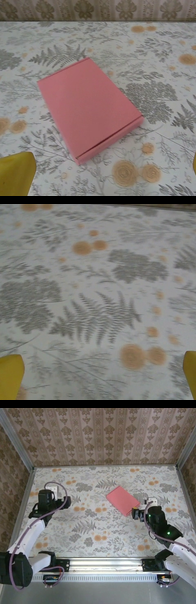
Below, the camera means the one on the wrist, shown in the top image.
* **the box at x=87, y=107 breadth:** 13.4 cm
